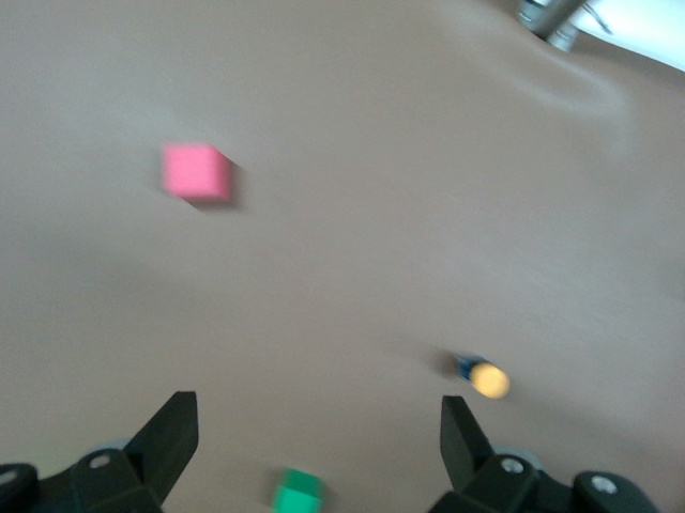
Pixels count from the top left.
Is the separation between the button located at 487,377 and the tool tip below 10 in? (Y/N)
N

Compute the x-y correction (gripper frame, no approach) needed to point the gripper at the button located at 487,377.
right: 7.4 in; down: 4.5 in

